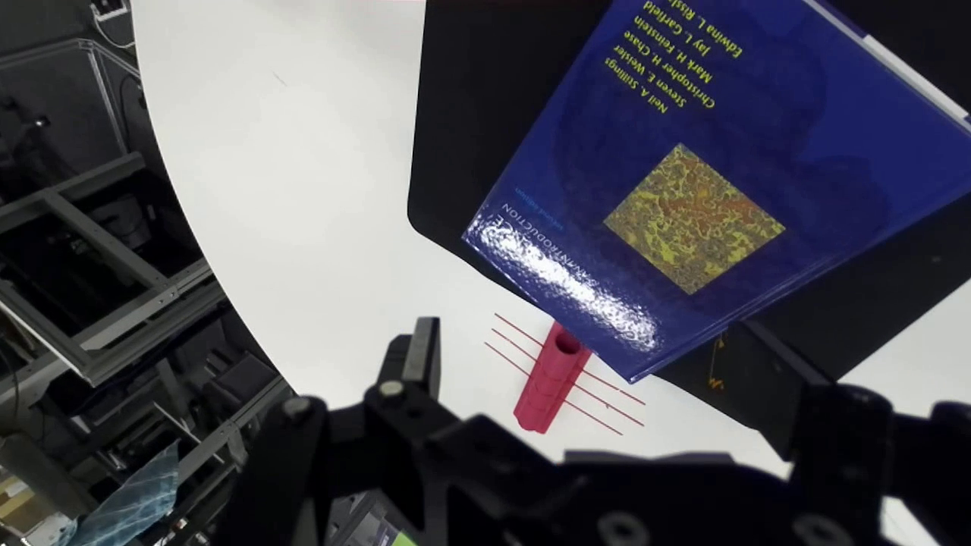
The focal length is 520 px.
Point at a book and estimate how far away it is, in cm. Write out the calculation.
Pixel: (740, 146)
Opposite edges: (569, 70), (826, 269)
Size in the image = sqrt((826 - 569)^2 + (269 - 70)^2) = 325 px
True size ≈ 18.1 cm
Depth = focal length * true size / size in the image = 520 * 18.1 / 325 = 29.0 cm
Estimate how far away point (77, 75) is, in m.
2.45
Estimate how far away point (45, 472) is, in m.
3.11
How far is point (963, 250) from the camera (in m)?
0.27
